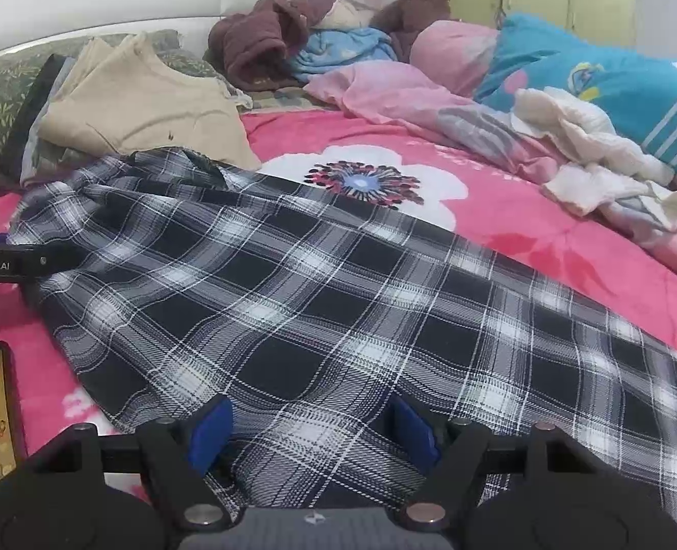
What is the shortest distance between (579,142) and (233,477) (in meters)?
0.563

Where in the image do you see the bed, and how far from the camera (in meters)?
(548, 229), 0.373 meters

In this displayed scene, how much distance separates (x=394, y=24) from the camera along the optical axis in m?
0.847

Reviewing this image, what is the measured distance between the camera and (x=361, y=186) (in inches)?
15.60

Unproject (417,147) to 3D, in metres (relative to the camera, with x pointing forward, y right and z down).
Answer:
(0.534, 0.117, -0.190)

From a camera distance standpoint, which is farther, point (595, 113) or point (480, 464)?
point (595, 113)

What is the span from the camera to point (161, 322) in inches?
6.85

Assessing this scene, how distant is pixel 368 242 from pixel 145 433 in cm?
20.3

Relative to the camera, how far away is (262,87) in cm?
70.2

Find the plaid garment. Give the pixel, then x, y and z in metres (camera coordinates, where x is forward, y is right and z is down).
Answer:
(318, 290), at (0.221, -0.011, 0.009)

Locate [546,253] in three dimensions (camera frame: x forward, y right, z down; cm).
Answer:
(32.3, 19.6, -2.4)

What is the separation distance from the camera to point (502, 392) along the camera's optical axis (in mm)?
160

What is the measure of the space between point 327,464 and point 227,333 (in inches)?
3.27

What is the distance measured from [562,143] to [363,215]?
394 mm

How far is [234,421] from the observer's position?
0.440ft

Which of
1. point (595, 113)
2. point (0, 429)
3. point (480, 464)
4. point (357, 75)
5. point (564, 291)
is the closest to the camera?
point (480, 464)

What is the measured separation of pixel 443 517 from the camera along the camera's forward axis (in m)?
0.053

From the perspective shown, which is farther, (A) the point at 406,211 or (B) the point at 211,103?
(B) the point at 211,103

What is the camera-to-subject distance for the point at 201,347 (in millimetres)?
165
